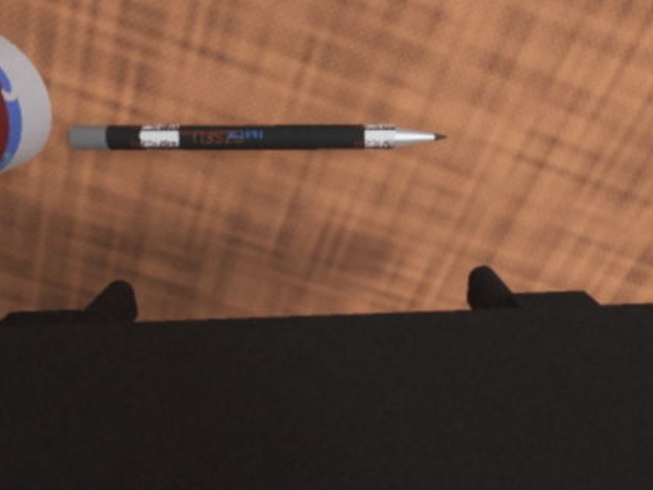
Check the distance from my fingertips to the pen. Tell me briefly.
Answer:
Looks like 2.1 inches.
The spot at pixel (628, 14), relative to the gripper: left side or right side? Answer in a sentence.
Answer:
That's right.
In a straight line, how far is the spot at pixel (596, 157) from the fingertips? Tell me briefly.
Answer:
4.5 inches from the fingertips.
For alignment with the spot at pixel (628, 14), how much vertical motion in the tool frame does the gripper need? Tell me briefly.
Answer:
Target offset 3.3 inches up.
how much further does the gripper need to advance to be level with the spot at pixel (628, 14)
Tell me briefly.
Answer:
1.0 inches or so.
